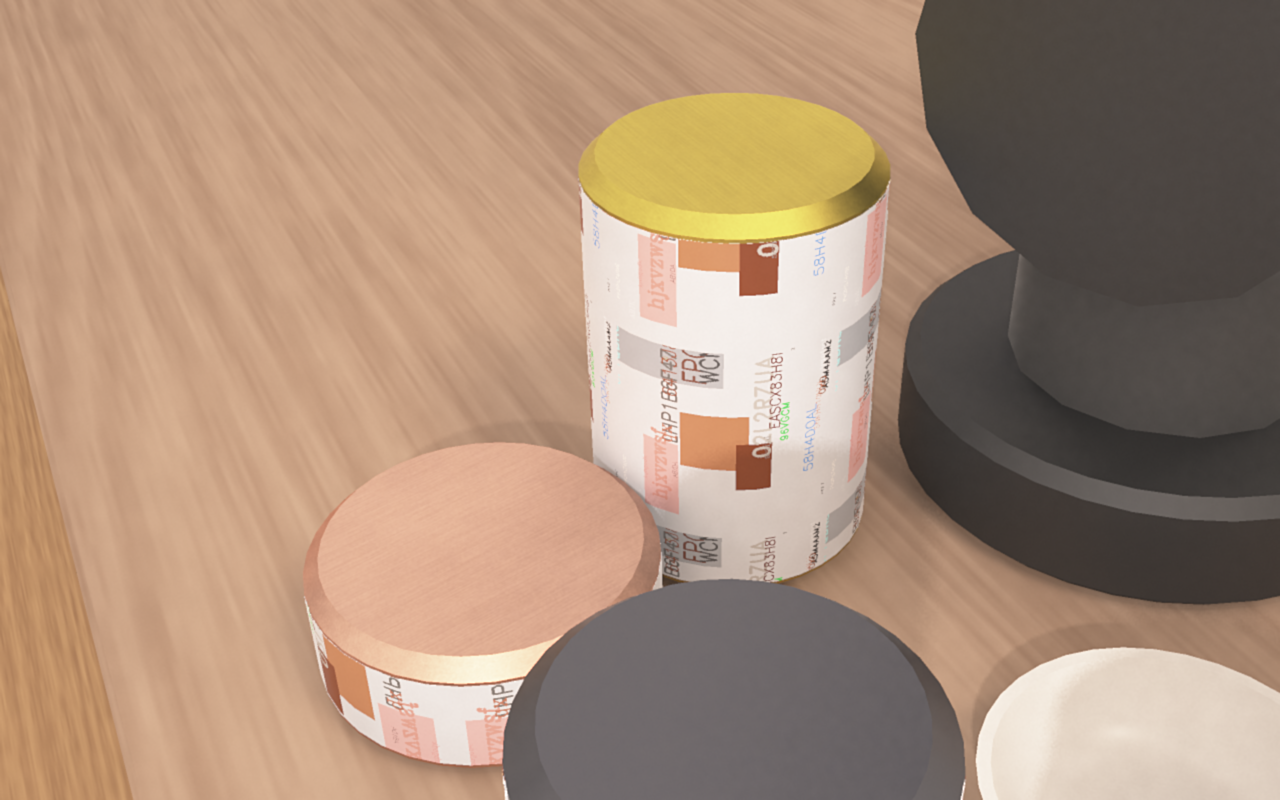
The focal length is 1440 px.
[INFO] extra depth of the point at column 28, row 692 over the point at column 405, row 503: 961 millimetres.
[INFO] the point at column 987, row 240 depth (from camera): 525 millimetres.
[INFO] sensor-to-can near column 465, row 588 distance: 328 millimetres.
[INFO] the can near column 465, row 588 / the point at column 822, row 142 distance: 134 millimetres.
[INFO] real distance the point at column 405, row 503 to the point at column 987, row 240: 266 millimetres.
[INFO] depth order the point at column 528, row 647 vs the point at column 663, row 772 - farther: The point at column 528, row 647.
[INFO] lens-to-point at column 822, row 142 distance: 342 millimetres.
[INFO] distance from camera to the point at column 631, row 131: 349 millimetres.
